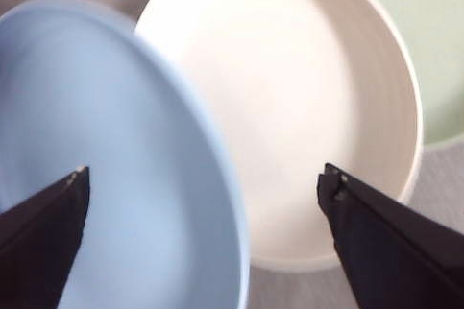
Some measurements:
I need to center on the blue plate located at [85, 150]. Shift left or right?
Left.
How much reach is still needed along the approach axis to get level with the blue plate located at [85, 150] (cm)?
Approx. 9.4 centimeters.
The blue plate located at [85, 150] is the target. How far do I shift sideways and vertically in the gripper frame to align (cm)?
Left 6.5 centimeters and down 4.0 centimeters.
